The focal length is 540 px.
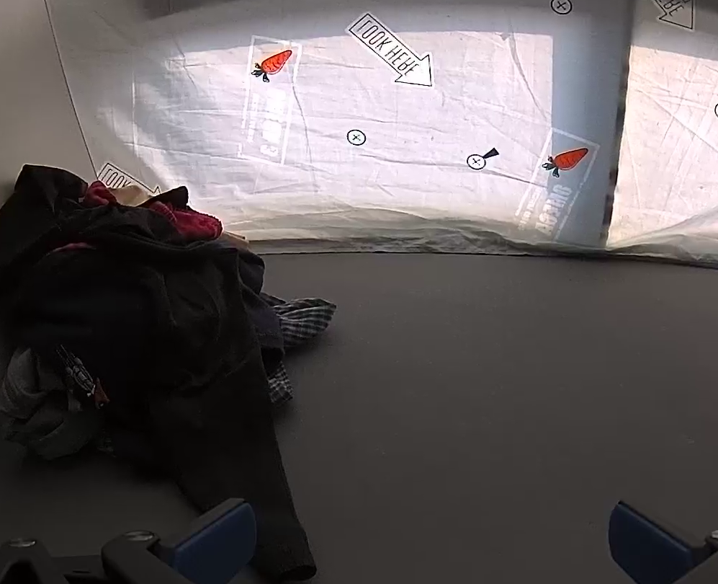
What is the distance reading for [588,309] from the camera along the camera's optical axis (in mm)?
698

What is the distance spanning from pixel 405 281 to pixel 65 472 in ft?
1.768

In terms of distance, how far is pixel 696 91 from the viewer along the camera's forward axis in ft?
2.176

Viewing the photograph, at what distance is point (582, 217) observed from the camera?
822mm

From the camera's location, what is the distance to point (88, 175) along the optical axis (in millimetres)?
767

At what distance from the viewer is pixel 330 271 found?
0.856 m

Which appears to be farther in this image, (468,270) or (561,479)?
(468,270)

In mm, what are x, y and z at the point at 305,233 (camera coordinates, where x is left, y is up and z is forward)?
(94, 104, 942)

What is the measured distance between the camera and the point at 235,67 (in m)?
0.797

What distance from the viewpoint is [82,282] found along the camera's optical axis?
0.535m

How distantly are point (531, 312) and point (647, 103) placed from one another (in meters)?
0.378

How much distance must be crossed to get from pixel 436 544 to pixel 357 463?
121mm

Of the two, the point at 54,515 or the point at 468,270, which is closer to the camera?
the point at 54,515

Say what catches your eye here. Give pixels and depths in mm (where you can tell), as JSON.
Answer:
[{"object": "black sleeve", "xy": [261, 500]}, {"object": "white printed sheet", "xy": [433, 125], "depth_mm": 800}, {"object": "dark table", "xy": [505, 393], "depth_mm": 565}]

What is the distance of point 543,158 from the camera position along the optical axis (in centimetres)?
78.9

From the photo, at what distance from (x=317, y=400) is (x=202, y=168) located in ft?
1.706

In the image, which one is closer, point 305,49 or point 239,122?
point 305,49

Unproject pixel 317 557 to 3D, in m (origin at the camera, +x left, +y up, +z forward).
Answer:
(0.039, -0.216, 0.404)
